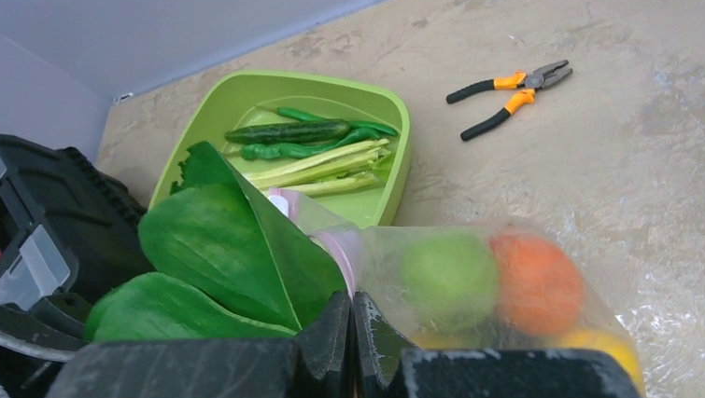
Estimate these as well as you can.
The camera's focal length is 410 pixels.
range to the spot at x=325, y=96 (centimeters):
54.9
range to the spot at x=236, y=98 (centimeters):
62.8
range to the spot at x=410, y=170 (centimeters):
50.7
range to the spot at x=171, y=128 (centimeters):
76.3
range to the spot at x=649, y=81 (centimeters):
41.8
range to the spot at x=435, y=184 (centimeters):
48.5
